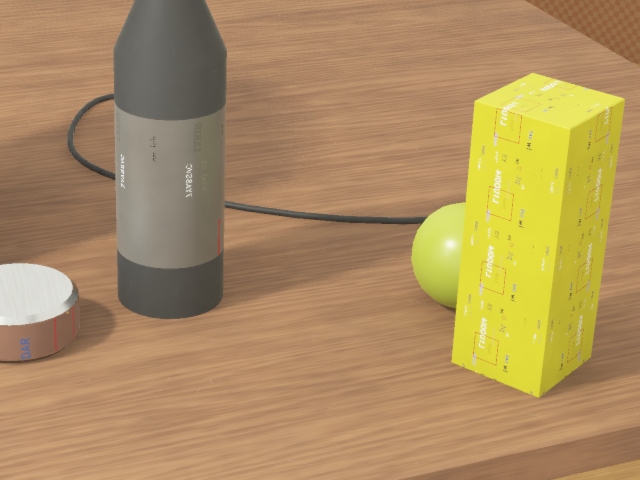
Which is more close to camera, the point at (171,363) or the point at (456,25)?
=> The point at (171,363)
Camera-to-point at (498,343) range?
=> Roughly 1.041 m
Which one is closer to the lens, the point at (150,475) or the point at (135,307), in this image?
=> The point at (150,475)
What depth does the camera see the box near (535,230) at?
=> Roughly 0.992 m
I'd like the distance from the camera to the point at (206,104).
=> Roughly 1.052 m
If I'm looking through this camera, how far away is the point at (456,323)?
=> Roughly 1.058 m
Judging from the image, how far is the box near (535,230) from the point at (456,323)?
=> Roughly 0.100 m
